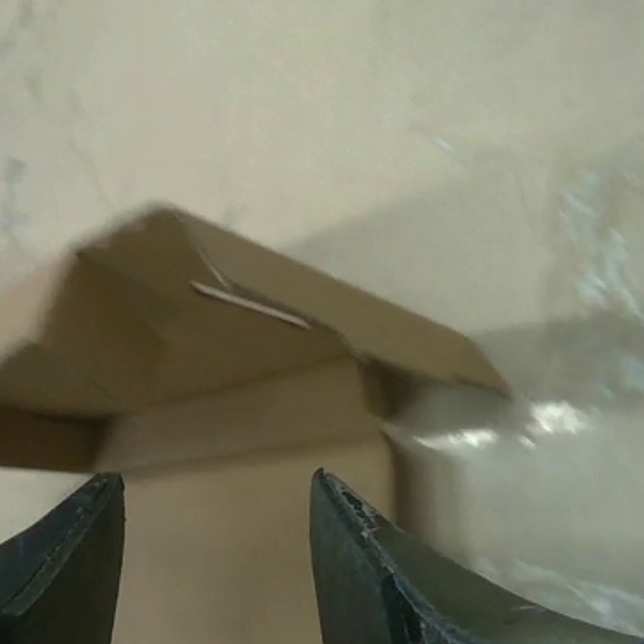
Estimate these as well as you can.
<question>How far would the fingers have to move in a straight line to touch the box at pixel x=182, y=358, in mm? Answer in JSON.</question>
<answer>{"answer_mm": 120}</answer>
